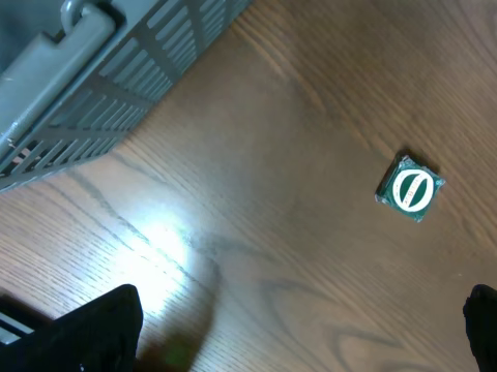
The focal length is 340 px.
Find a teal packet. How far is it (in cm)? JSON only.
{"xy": [409, 186], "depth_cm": 41.2}
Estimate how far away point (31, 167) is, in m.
0.198
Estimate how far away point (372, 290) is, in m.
0.449
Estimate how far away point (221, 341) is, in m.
0.415
